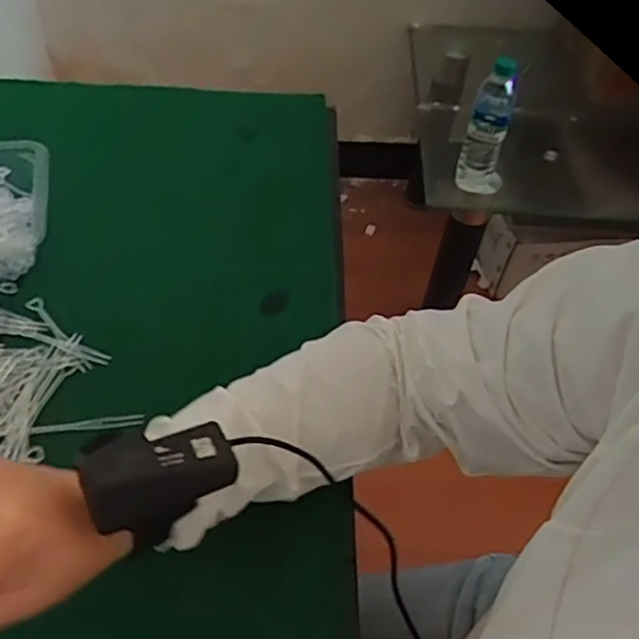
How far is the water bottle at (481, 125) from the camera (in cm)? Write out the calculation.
Edges: (498, 57), (476, 193)
True span ≈ 22.8 cm
Span in the image = √((498 - 476)² + (193 - 57)²) = 138 px
Focal length ≈ 670 px
Distance from the camera = focal length · true span / span in the image = 670 · 22.8 / 138 = 110.7 cm
